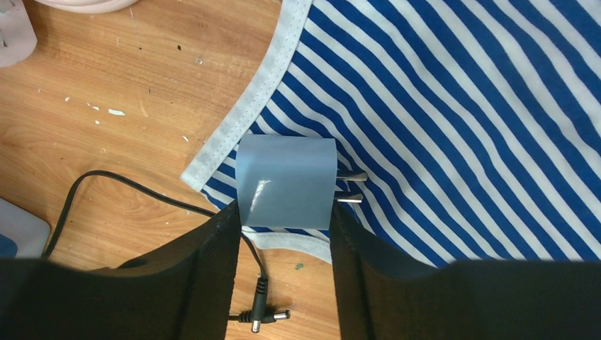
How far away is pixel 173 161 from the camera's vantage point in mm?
166

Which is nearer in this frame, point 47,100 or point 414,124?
point 414,124

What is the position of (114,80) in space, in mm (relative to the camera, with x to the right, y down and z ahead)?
(-92, -44, 151)

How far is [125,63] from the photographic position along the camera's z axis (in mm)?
147

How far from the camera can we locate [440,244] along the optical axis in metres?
0.154

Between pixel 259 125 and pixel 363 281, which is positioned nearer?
pixel 363 281

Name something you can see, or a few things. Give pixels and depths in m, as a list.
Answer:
- plug (285, 183): 0.128 m

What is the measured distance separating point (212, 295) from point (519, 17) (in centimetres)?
14.7

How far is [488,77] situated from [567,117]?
34mm

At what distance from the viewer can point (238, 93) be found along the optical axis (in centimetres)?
14.8

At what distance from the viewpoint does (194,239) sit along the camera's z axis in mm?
96

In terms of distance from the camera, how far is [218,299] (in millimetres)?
104

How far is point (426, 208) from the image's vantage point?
0.475 feet

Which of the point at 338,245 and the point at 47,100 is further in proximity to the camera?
the point at 47,100

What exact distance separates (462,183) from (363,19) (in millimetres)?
84

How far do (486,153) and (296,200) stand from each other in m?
0.085

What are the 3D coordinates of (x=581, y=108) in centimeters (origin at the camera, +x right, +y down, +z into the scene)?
(10.9, -2.3, 11.6)

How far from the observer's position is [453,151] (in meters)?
0.132
